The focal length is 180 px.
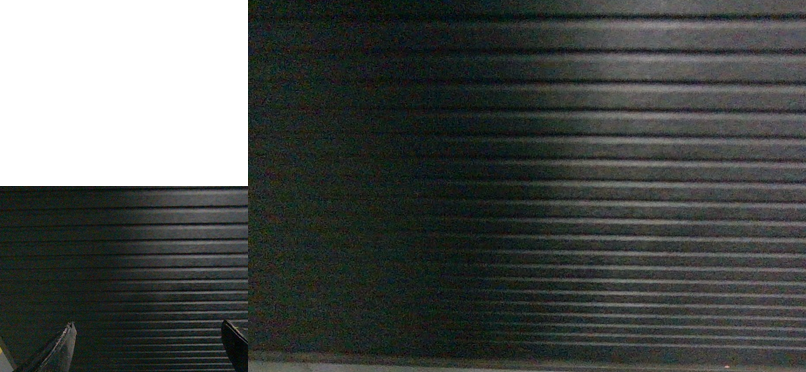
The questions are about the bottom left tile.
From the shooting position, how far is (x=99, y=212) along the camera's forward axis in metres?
0.25

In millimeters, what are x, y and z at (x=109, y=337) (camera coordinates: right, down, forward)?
(-29, 118, 361)

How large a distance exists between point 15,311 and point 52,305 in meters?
0.08

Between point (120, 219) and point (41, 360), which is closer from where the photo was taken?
point (41, 360)

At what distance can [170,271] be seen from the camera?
291 mm

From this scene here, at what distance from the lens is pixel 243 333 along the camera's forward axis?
0.268 ft

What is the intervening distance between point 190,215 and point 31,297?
0.963 ft

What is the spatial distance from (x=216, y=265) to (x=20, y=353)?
430mm

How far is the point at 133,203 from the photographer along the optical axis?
0.24 m

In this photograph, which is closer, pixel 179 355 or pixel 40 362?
pixel 40 362

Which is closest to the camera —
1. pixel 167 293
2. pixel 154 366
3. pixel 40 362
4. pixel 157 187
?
pixel 40 362

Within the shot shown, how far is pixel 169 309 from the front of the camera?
1.065 ft

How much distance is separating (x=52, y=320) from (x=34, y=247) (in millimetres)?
141

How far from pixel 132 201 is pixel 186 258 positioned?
0.387ft

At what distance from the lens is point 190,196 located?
0.783ft

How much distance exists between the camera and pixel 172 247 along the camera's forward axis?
0.27 m

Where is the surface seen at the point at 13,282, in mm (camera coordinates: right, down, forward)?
(-188, 6, 311)

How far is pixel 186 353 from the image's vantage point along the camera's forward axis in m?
0.38

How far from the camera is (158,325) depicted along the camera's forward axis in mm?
343

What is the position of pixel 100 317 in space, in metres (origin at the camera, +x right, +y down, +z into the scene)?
(-0.044, 0.074, 0.339)

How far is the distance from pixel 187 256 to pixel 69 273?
19.0 cm

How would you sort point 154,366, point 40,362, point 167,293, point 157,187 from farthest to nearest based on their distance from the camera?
point 154,366 > point 167,293 > point 157,187 > point 40,362

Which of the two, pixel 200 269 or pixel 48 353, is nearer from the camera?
pixel 48 353
